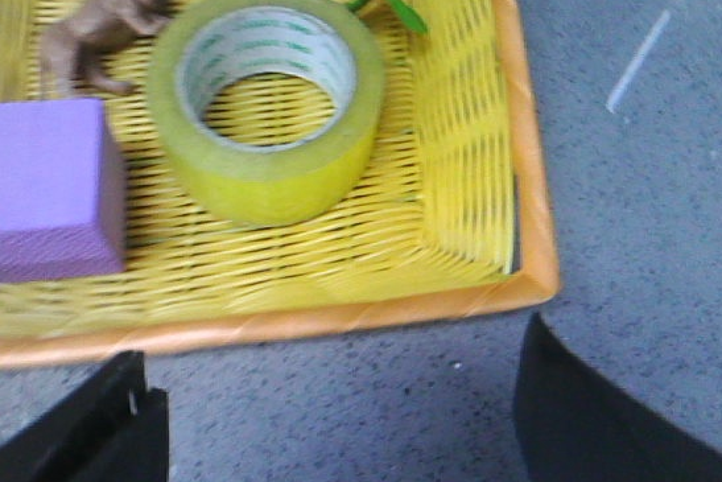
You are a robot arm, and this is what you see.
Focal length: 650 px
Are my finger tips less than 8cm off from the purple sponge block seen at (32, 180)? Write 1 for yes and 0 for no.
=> 0
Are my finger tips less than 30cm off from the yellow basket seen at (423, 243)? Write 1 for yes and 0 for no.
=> 1
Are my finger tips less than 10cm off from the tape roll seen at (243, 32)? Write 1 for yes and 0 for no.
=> 0
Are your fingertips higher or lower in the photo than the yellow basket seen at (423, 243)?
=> lower
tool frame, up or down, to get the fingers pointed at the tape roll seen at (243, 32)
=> up
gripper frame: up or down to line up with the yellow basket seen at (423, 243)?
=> down
